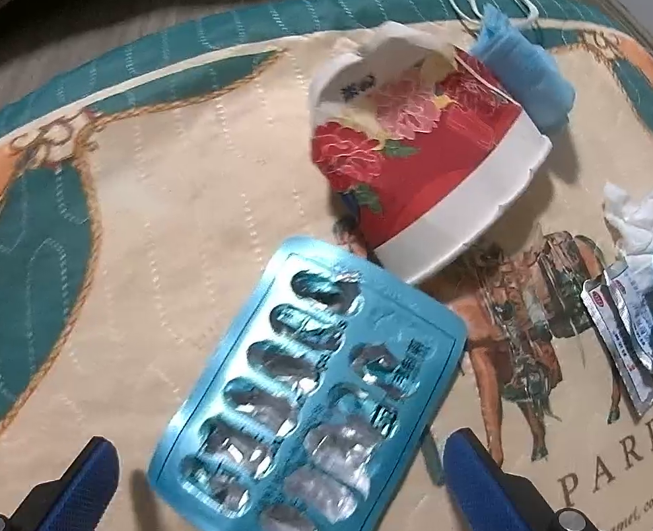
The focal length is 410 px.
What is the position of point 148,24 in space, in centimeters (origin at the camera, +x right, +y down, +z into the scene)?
(-29.5, -44.4, 58.2)

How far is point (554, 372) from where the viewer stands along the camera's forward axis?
127mm

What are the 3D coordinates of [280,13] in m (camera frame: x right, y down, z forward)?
(-0.019, -0.131, 0.180)

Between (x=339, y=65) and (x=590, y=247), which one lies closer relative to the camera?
(x=339, y=65)

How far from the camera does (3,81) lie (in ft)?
1.797

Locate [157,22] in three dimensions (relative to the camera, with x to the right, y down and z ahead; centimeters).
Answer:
(-27.8, -44.3, 58.2)

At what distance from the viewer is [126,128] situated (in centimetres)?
15.5

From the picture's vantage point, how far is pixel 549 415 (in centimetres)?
12.0

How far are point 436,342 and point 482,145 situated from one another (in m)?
0.074

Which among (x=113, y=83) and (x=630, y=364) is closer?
(x=630, y=364)

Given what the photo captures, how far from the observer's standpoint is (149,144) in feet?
0.507

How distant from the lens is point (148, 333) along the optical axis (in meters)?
0.127

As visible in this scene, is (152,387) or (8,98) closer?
(152,387)

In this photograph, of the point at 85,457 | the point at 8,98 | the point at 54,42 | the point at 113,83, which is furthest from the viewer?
the point at 54,42

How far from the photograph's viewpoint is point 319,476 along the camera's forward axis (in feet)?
0.334

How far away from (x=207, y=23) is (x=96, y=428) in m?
0.194

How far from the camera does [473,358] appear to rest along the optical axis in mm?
128

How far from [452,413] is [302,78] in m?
0.149

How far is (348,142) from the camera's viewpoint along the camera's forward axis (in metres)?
0.131

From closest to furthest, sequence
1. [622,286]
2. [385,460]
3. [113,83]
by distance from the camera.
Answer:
[385,460], [622,286], [113,83]

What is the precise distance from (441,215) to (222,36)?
13.6cm

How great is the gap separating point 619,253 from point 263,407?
0.521 feet

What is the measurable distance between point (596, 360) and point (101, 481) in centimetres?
17.2
